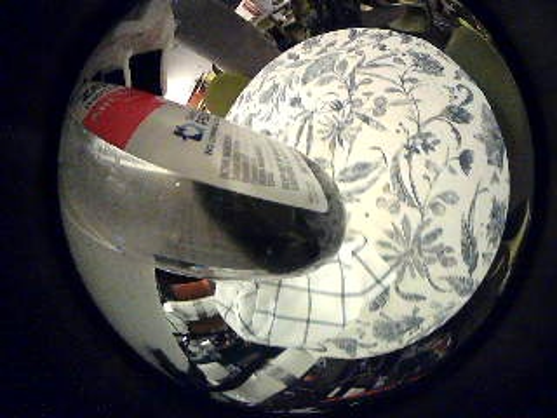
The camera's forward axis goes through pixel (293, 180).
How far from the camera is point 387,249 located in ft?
0.453

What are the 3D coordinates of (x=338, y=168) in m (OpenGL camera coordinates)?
(0.067, 0.010, -0.203)

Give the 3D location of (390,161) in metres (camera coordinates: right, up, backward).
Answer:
(0.133, 0.019, -0.159)

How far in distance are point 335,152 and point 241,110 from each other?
0.427 meters

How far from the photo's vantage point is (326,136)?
0.743 feet

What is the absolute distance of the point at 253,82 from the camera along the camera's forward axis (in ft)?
1.517

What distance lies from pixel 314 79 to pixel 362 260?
1.222 feet

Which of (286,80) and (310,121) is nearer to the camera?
(310,121)

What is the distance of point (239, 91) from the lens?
1.012 meters

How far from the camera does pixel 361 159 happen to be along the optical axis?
0.606 ft

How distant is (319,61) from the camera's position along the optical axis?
0.274 metres

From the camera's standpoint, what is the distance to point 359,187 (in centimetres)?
17.9

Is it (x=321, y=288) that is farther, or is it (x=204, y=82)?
(x=204, y=82)

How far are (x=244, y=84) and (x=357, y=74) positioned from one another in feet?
3.932

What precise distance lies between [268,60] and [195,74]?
15.374ft

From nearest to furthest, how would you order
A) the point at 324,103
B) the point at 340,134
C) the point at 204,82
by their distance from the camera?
the point at 340,134 → the point at 324,103 → the point at 204,82

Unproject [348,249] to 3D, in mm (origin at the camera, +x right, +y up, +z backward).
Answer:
(74, -106, -160)

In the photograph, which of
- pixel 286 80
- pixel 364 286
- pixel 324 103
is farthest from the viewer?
pixel 286 80

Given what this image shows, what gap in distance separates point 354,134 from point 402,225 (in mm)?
153

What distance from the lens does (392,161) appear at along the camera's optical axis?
0.518 feet

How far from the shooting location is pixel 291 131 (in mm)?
276

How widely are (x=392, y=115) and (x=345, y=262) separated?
228 millimetres
